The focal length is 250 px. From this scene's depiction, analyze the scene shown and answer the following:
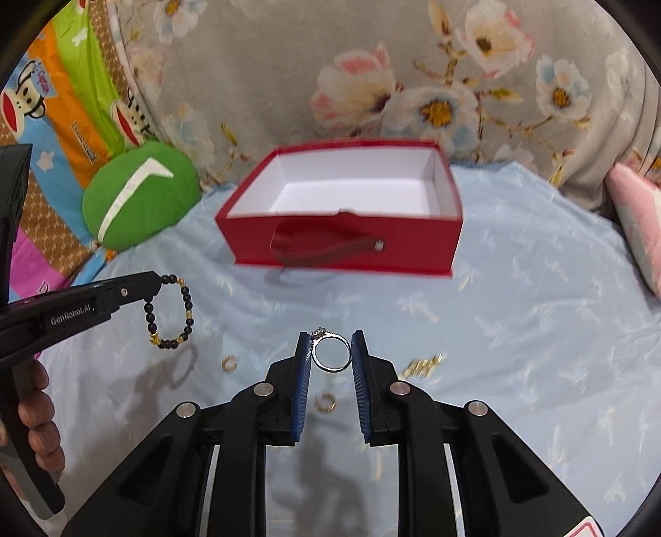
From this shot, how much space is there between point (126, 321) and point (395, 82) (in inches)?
25.67

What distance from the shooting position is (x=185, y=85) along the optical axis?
0.405 metres

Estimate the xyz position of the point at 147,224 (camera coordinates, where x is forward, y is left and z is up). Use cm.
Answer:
(53.1, 48.1, 13.9)

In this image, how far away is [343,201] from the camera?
45.5 centimetres

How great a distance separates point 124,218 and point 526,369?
0.826 meters

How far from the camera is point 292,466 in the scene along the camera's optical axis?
168 millimetres

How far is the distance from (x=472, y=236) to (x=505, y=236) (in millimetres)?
68

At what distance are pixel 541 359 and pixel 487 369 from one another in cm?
7.4

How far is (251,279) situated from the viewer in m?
0.359

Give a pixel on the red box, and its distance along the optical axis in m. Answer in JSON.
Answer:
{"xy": [343, 247], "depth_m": 0.297}

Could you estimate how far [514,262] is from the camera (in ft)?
1.036

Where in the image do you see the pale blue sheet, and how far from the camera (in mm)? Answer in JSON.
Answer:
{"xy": [537, 331], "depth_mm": 225}

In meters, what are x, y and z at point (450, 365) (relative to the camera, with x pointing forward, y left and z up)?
(0.221, -0.115, -0.086)

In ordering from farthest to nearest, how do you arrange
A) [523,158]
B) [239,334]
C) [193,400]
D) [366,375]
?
[523,158], [239,334], [193,400], [366,375]

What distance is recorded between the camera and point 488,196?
41.5 cm

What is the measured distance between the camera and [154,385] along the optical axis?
9.14 inches

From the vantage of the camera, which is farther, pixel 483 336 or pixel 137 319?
pixel 137 319

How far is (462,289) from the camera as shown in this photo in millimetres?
294

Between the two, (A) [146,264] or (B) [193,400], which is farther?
(A) [146,264]
